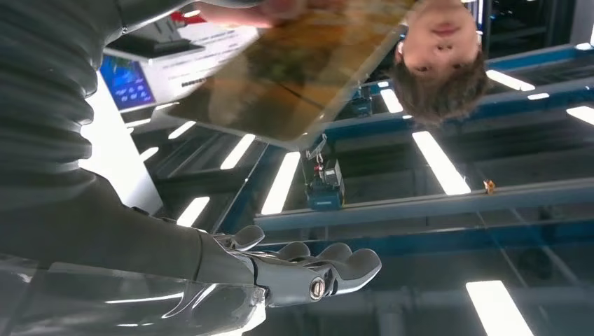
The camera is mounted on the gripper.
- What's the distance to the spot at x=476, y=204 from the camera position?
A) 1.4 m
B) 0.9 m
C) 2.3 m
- C
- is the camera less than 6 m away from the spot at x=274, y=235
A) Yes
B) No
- A
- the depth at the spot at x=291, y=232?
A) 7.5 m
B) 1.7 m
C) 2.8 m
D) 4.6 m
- C
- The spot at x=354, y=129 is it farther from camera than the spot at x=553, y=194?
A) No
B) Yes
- B
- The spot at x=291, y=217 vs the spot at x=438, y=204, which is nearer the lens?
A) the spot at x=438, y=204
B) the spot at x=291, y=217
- A
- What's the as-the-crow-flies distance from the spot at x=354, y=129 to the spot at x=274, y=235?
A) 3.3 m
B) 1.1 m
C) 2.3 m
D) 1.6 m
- C
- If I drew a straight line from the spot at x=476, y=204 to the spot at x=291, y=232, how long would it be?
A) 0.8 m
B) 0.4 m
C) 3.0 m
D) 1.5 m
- D
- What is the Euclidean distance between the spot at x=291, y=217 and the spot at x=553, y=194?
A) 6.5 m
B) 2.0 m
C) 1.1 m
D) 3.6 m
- B
